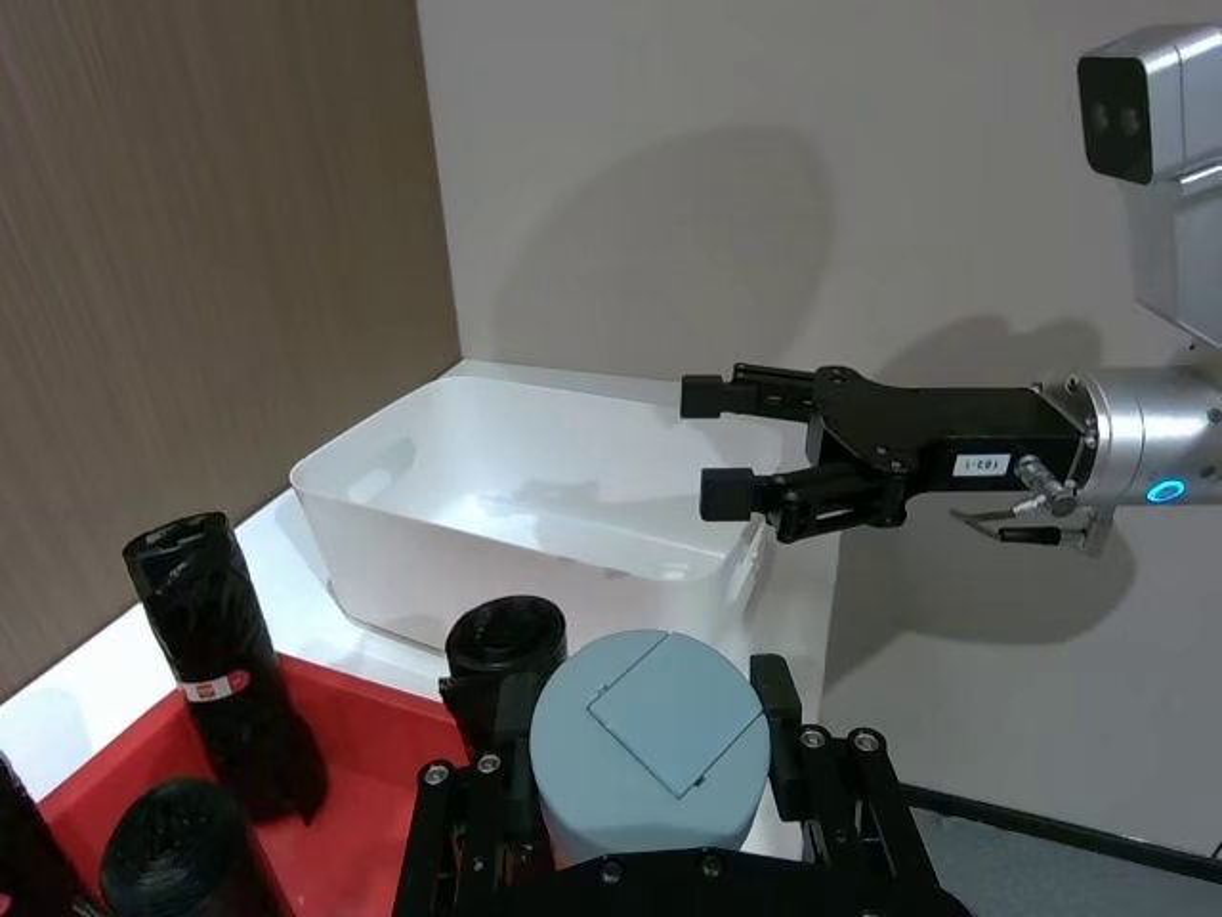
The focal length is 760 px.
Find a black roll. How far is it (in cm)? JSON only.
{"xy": [184, 564], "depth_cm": 33.1}
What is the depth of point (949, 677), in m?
0.996
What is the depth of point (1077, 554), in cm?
86.3
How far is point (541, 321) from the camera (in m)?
0.902
